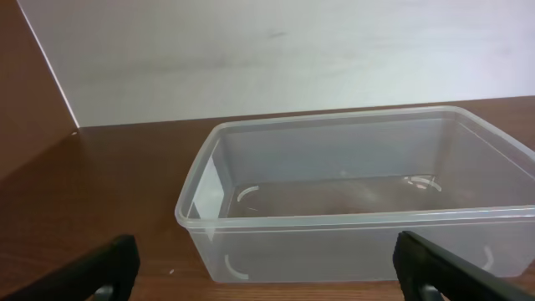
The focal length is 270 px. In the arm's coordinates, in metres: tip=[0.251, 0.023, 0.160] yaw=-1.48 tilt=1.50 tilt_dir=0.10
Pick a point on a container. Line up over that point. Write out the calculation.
Container: at (309, 186)
Spot straight below the gripper: below the image
Offset right in the image ≈ 0.042 m
Offset up in the image ≈ 0.249 m
Image right, in the arm's axes = (cos(yaw), sin(yaw)) = (cos(-1.48), sin(-1.48)) = (0.091, -0.996)
Image up, in the arm's axes = (-sin(yaw), cos(yaw)) = (0.996, 0.091)
Move = offset right × image right + offset up × image up = 0.042 × (0.091, -0.996) + 0.249 × (0.996, 0.091) = (0.252, -0.019) m
New position = tip + move = (0.251, 0.023) + (0.252, -0.019) = (0.503, 0.004) m
Length of the move = √(0.252² + (-0.019)²) = 0.253 m
Lined up already (within 0.02 m)? 0.253 ≥ 0.02, so no
